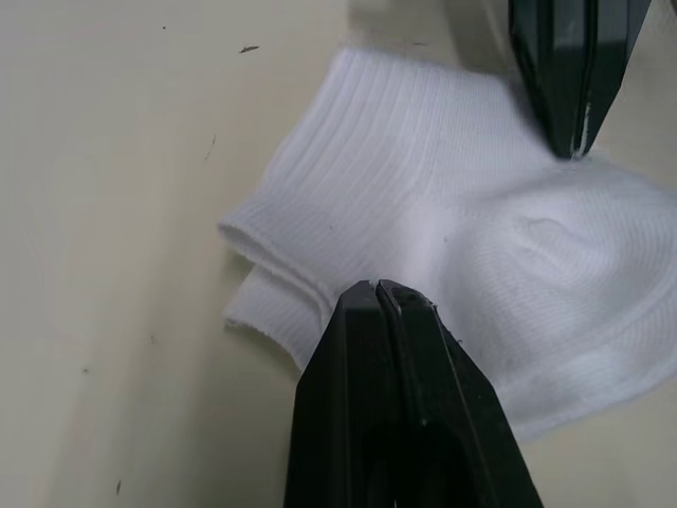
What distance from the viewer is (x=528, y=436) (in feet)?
0.27

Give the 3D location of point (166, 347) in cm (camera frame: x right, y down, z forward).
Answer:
(-4.5, 2.5, 10.8)

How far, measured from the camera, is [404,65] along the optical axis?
0.13 m

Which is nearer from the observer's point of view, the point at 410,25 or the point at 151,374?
the point at 151,374

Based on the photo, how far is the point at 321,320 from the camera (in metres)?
0.10

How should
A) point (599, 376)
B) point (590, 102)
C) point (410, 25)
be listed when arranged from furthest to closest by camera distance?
1. point (410, 25)
2. point (590, 102)
3. point (599, 376)

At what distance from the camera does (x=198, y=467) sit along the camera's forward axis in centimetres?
9.5

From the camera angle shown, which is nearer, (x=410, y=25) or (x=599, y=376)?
(x=599, y=376)

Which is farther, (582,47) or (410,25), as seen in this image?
(410,25)

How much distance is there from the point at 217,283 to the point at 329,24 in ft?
0.41

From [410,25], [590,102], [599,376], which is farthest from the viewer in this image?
[410,25]

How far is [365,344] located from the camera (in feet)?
0.22

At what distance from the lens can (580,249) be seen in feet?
0.33

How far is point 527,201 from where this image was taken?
106mm

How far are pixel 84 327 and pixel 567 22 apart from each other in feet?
0.50

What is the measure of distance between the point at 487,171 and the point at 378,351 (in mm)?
72

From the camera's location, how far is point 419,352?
0.210 ft

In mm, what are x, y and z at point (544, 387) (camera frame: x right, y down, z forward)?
(41, 27, 82)

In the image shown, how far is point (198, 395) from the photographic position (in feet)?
0.33

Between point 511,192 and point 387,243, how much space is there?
3.7 cm

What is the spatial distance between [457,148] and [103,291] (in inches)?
4.28

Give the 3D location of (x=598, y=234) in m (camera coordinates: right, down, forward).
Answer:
(0.064, -0.005, 0.102)

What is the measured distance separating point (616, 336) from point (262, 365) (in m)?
0.08
